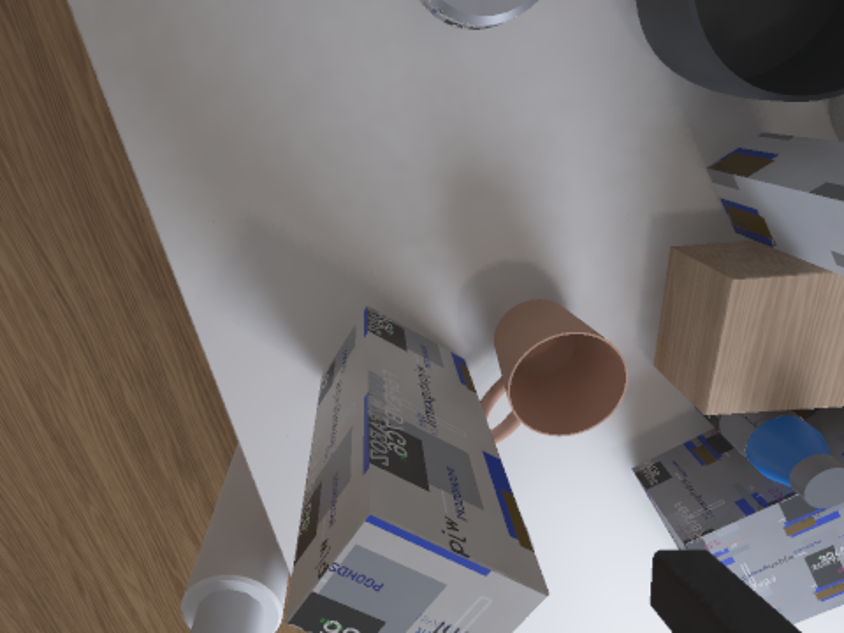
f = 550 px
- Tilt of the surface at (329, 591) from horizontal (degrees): 0 deg
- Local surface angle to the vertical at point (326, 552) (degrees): 1 deg
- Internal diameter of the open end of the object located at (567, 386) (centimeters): 7 cm
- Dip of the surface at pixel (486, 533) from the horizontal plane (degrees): 90 deg
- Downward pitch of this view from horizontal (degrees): 67 deg
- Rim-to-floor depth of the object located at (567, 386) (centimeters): 7 cm
